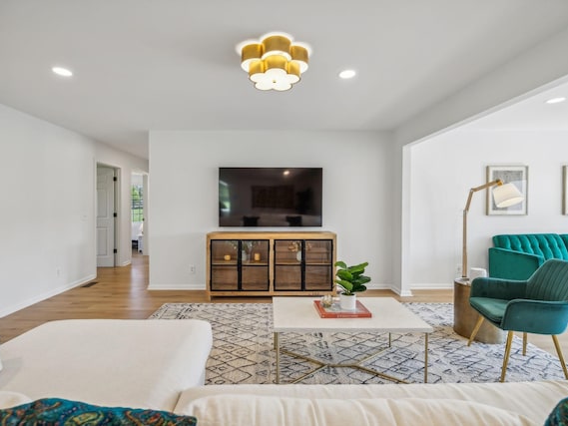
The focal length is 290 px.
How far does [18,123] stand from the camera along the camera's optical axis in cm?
332

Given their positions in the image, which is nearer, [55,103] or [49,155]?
[55,103]

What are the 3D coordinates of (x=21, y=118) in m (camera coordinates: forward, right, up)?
(3.36, -3.16, 1.14)

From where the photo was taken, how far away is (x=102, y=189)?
18.9 ft

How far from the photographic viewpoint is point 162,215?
4240 millimetres

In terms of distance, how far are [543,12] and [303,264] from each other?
316cm

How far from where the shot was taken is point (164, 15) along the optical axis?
1.67 m

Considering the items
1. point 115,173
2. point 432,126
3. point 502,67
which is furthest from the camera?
point 115,173

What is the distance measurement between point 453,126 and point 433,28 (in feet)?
4.75

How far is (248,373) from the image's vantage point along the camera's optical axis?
6.86ft

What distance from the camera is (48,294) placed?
3.79m

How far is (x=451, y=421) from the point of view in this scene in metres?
0.72

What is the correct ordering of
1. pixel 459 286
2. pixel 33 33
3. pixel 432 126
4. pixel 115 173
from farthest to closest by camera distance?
pixel 115 173 → pixel 432 126 → pixel 459 286 → pixel 33 33

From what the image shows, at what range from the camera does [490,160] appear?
173 inches

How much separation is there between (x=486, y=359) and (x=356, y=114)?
2756 mm

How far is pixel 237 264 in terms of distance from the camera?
3924mm

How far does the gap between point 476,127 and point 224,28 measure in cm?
391

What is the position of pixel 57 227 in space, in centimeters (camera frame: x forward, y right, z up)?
(397, -322, -21)

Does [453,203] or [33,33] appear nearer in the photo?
[33,33]

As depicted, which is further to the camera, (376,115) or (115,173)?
(115,173)

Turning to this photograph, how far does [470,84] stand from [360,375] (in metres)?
2.64

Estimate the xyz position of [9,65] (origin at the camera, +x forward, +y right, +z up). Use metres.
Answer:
(2.24, -2.21, 1.19)

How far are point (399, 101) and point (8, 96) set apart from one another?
4.09 metres
